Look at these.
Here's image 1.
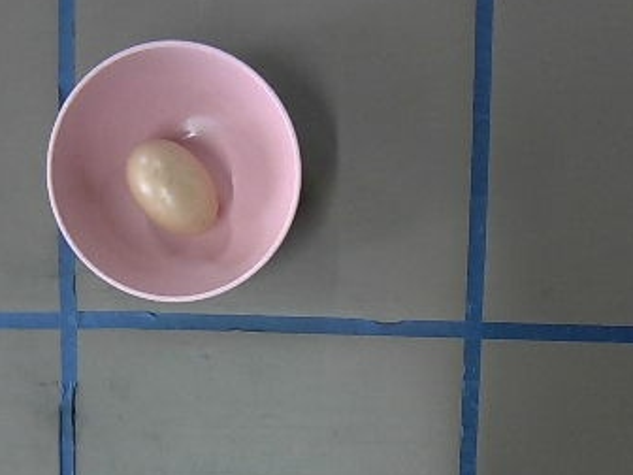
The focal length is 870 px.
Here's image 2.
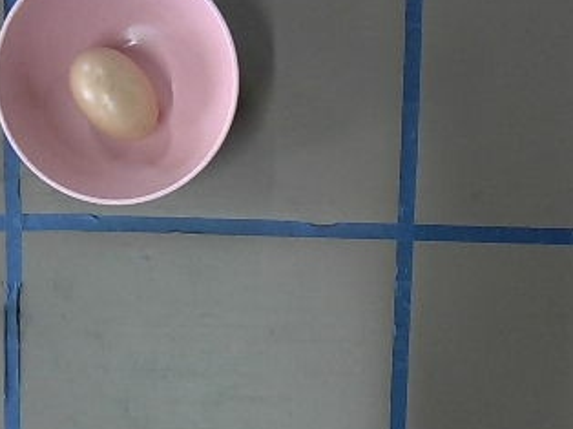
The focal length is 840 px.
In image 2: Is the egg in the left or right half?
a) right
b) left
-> b
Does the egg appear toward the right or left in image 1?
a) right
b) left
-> b
